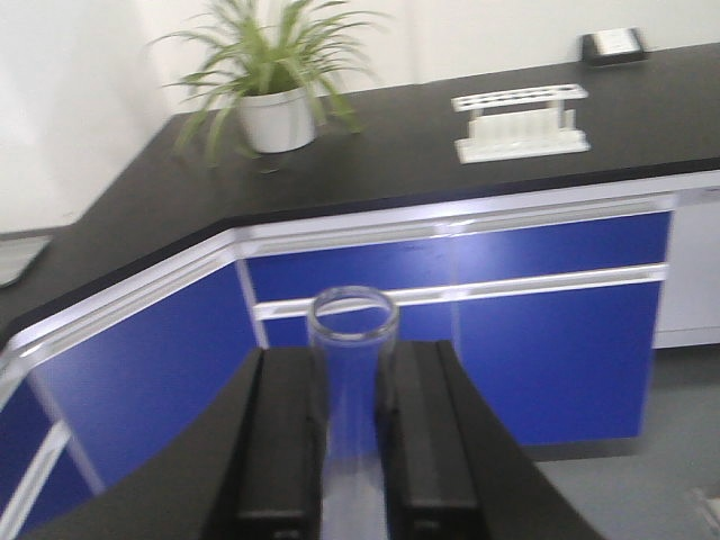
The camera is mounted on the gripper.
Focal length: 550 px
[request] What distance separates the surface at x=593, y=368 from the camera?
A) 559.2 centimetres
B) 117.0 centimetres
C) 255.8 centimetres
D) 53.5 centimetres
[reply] B
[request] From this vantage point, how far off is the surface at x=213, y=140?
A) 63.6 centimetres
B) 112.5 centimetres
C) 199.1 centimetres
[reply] B
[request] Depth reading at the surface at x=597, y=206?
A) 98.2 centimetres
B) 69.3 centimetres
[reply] A
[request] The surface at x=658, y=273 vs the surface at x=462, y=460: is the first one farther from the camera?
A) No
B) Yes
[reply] B
